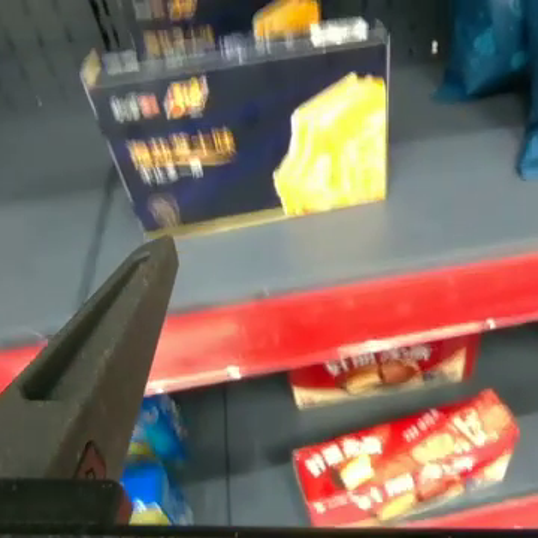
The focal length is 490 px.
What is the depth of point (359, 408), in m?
0.682
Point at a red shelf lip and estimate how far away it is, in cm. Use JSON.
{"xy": [277, 334], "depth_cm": 29.3}
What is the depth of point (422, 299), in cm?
30.1
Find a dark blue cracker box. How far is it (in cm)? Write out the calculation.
Position in the image: (242, 126)
Opposite edges: (109, 148), (386, 109)
Size in the image = sqrt((386 - 109)^2 + (148 - 109)^2) = 280 px
Physical size: about 16.5 cm
Distance = focal length * physical size / size in the image = 490 * 16.5 / 280 = 28.9 cm
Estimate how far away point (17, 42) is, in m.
0.447
